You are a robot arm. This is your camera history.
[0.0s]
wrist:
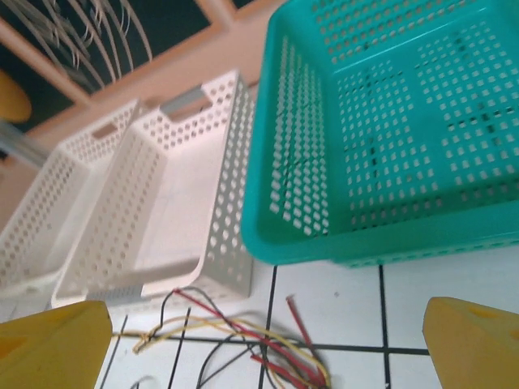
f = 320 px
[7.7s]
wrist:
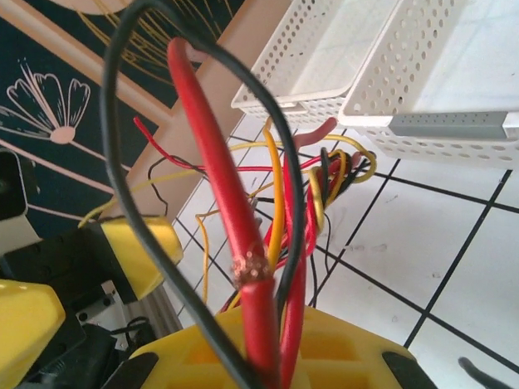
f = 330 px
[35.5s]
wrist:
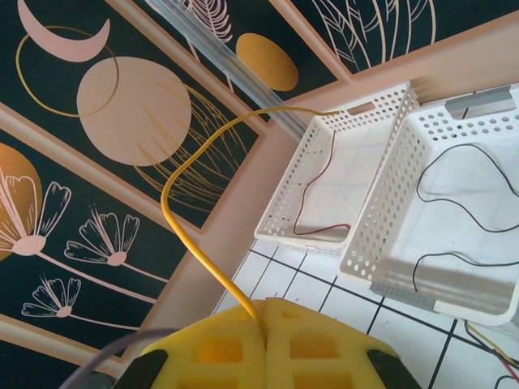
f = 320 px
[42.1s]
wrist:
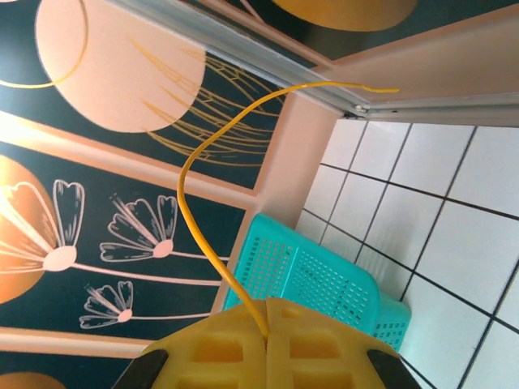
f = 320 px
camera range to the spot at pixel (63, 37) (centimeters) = 47.9
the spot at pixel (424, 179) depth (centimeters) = 42.7
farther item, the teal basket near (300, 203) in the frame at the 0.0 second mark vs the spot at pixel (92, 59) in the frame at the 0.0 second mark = spot at pixel (92, 59) in the frame at the 0.0 second mark
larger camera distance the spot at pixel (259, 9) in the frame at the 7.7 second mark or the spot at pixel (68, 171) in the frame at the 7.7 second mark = spot at pixel (259, 9) in the frame at the 7.7 second mark
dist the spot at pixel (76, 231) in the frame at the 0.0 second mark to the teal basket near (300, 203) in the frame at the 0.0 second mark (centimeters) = 48.3
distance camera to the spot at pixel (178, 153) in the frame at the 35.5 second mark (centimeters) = 79.3
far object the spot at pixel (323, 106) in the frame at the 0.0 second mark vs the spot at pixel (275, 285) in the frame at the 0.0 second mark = spot at pixel (323, 106) in the frame at the 0.0 second mark
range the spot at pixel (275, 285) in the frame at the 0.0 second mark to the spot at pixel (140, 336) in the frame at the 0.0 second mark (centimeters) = 17.5
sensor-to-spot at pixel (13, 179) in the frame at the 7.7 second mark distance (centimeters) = 19.6
